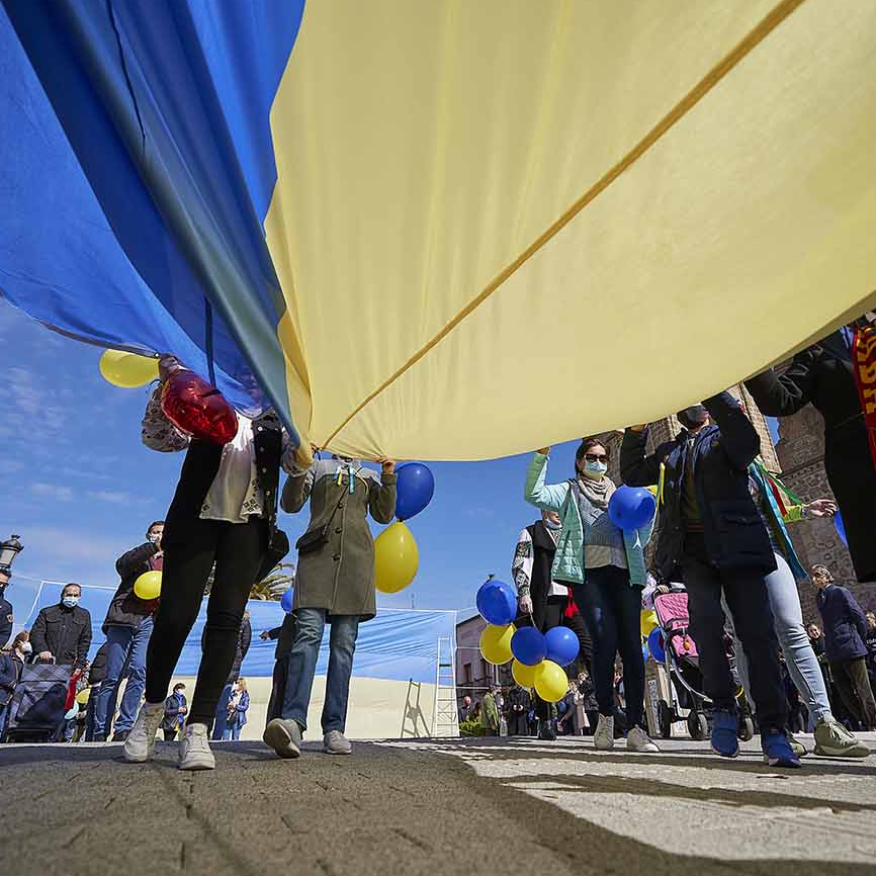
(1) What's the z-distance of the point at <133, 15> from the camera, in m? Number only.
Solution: 1.88
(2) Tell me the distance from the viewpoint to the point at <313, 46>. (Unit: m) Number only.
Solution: 1.90
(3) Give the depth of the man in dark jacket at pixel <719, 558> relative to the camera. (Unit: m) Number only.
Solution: 3.20
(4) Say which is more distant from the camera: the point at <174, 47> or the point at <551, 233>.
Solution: point at <551, 233>
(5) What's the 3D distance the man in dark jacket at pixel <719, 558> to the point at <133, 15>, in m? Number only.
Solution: 2.95
